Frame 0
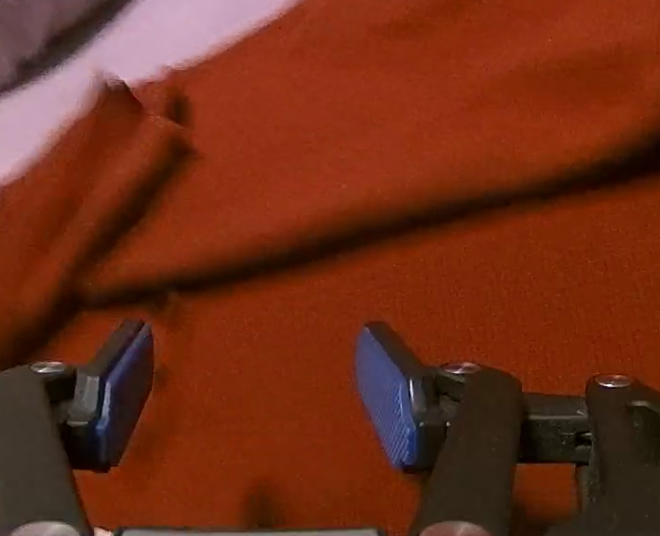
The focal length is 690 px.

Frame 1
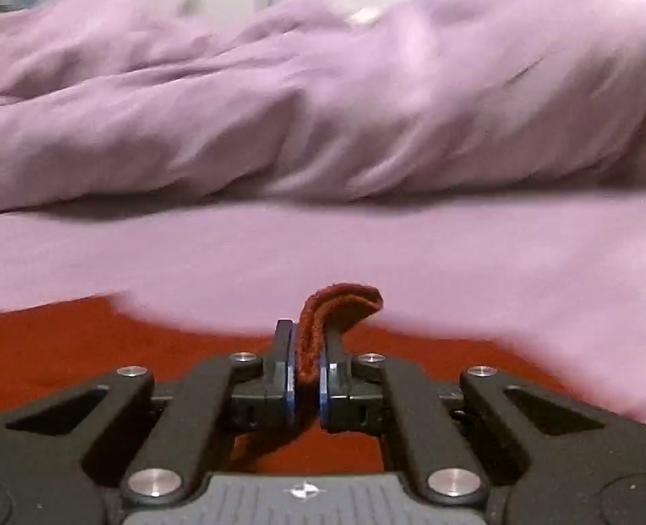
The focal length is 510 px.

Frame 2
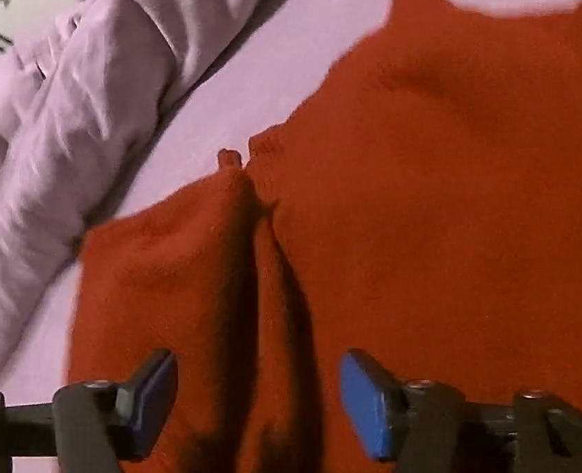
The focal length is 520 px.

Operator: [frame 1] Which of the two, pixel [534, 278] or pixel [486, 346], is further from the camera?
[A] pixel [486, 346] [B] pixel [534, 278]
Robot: [B] pixel [534, 278]
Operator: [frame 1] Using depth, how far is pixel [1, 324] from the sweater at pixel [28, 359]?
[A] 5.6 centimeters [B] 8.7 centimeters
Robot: [A] 5.6 centimeters
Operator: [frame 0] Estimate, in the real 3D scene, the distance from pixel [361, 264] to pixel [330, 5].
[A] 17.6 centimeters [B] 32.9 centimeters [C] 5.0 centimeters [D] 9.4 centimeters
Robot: [A] 17.6 centimeters
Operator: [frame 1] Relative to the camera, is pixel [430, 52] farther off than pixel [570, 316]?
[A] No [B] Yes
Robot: [B] Yes
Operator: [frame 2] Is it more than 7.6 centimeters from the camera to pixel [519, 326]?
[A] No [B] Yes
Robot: [B] Yes
